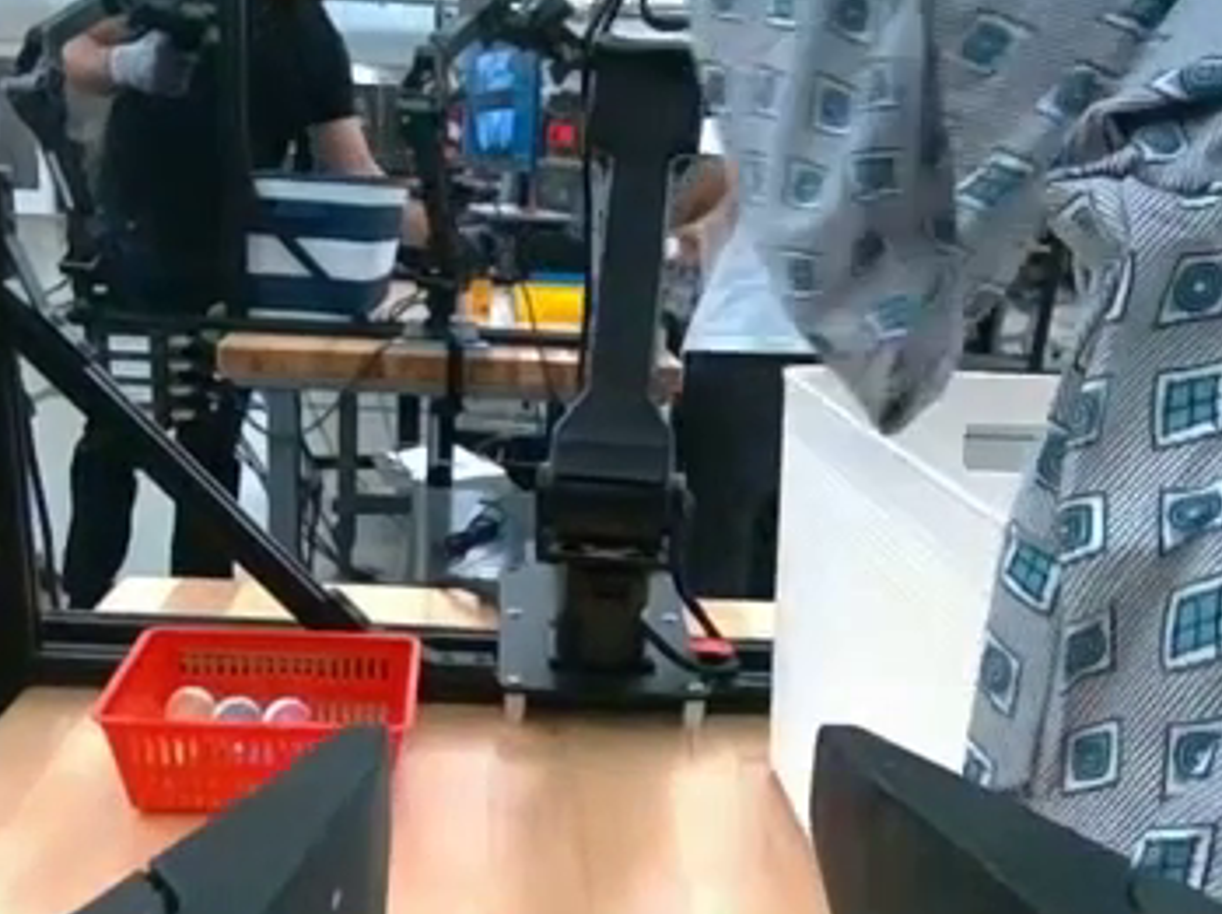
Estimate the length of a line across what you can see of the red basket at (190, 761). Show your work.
Real size ≈ 16.3 cm
Edge pixels: (96, 719), (411, 719)
Size in pixels = 411 - 96 = 315 px
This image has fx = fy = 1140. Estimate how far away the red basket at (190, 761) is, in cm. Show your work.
Depth = focal length * real size / size in pixels = 1140 * 16.3 / 315 = 59.0 cm
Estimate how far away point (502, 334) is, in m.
1.96
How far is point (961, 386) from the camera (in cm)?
59.3
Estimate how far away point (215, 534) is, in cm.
65.6
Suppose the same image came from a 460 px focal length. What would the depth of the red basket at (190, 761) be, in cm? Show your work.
Depth = focal length * real size / size in pixels = 460 * 16.3 / 315 = 23.8 cm
